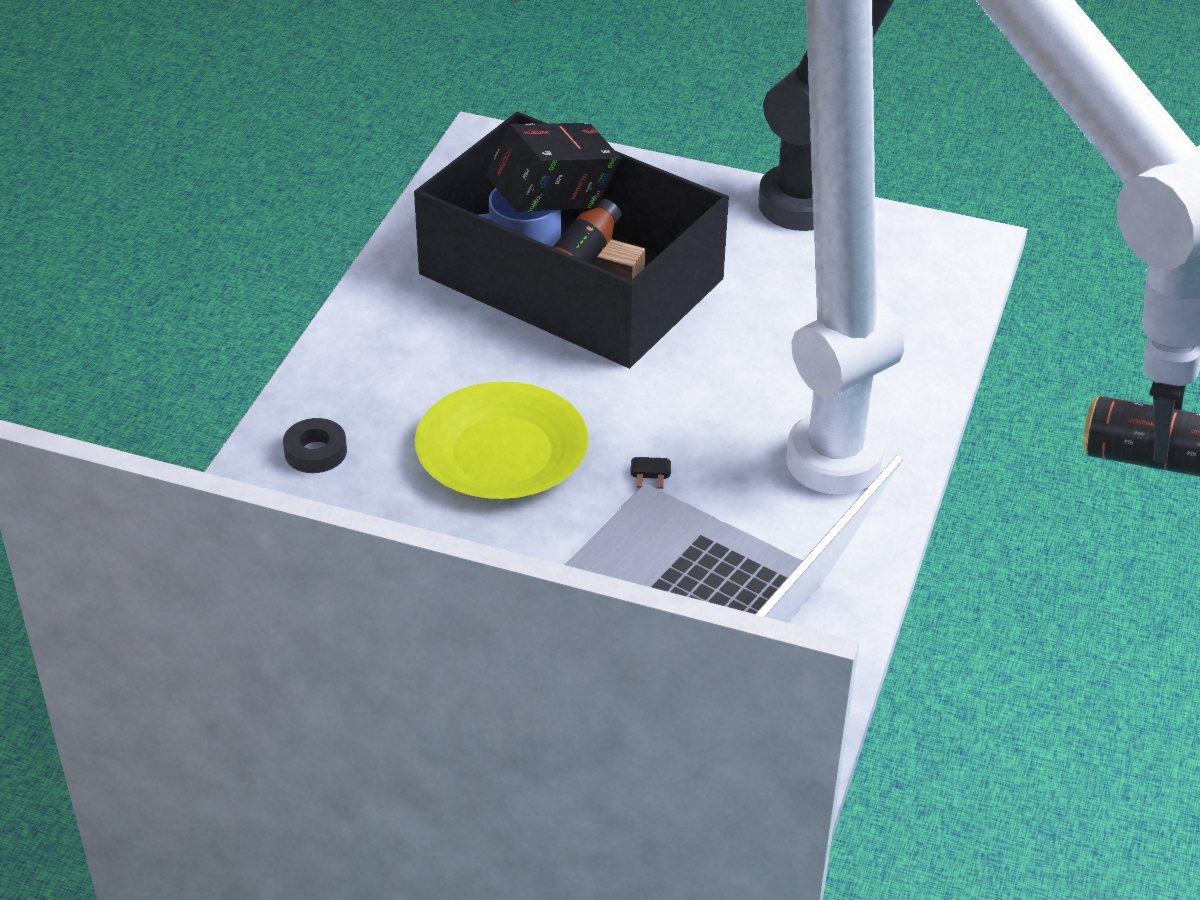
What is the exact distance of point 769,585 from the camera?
6.817 feet

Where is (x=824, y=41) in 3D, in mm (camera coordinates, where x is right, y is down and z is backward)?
(205, -373, -1898)

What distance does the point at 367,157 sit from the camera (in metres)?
4.171

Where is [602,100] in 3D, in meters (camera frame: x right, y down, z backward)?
(0.005, -0.728, -4.332)

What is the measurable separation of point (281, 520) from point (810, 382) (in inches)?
25.32

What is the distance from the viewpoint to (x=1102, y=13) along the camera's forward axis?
15.117 ft

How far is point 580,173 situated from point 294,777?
2.606 ft

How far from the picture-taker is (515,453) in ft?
7.309

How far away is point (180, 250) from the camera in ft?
12.929

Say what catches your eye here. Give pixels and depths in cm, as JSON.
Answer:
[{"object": "plug", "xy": [650, 469], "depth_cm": 219.8}, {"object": "plate", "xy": [501, 440], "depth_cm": 224.3}]

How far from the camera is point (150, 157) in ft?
13.659

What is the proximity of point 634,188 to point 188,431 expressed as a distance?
4.499ft

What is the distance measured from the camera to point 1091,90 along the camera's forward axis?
1635mm

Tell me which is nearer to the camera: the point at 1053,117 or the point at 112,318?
the point at 112,318

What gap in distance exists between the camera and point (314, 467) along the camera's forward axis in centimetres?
220.2

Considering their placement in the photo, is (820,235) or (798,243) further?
(798,243)

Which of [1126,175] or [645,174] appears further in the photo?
[645,174]

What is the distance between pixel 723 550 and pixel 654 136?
2251mm
